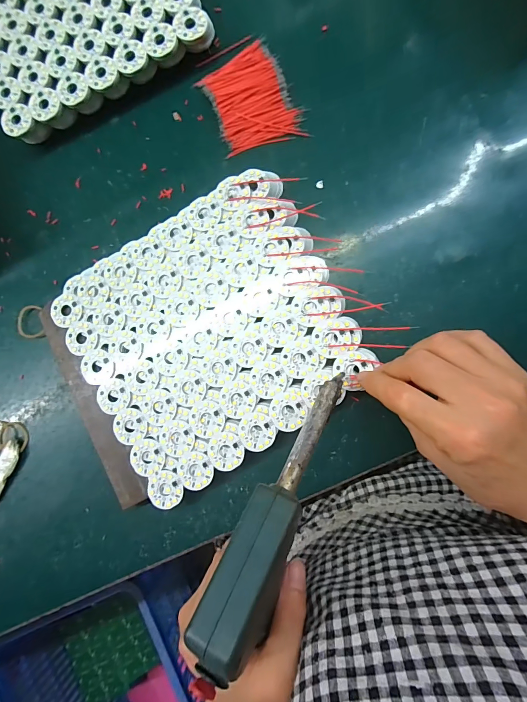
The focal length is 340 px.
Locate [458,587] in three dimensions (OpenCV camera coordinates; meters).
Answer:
(0.108, 0.131, 0.186)

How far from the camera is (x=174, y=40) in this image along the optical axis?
0.305 meters

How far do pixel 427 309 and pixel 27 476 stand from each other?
40.1 cm

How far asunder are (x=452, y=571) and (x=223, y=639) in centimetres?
13.6

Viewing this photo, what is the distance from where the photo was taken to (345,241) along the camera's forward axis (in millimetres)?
298

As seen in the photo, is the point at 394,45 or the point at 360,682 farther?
the point at 394,45

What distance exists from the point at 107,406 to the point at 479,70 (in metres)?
0.441

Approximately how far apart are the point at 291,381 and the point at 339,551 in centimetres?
13.5

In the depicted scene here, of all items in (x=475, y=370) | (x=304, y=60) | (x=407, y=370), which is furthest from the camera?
(x=304, y=60)

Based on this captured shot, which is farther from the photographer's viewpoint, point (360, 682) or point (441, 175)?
point (441, 175)

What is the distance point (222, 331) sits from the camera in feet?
0.950

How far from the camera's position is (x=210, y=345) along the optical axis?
0.291 meters

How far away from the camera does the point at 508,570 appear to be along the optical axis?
18.3 centimetres

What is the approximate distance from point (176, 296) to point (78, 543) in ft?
0.803

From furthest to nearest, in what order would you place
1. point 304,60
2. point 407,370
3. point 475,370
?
point 304,60, point 407,370, point 475,370

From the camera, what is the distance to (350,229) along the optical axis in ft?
0.982

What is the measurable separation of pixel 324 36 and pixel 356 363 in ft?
1.002

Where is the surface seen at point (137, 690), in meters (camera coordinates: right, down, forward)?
(-0.343, 0.925, 0.916)

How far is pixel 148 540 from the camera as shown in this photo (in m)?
0.304

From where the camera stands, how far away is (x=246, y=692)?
0.620 feet

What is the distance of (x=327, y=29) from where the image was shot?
312mm

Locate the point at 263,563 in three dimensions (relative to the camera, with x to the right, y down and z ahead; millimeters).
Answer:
(0, 107, 169)

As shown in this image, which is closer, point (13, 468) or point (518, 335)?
point (518, 335)
